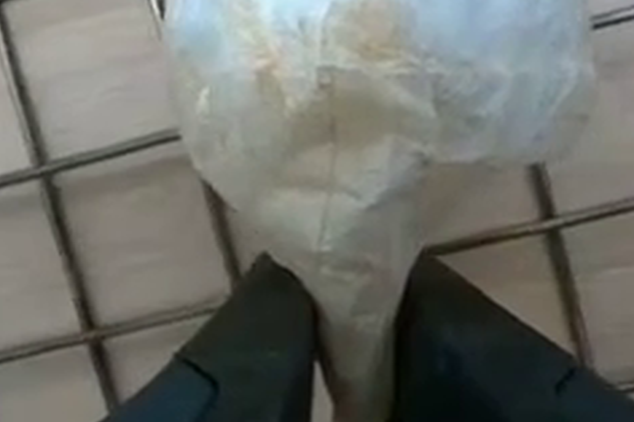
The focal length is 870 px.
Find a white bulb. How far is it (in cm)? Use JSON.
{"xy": [377, 30], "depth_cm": 7.8}
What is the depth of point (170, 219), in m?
0.16
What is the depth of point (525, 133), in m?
0.09
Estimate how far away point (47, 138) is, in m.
0.16
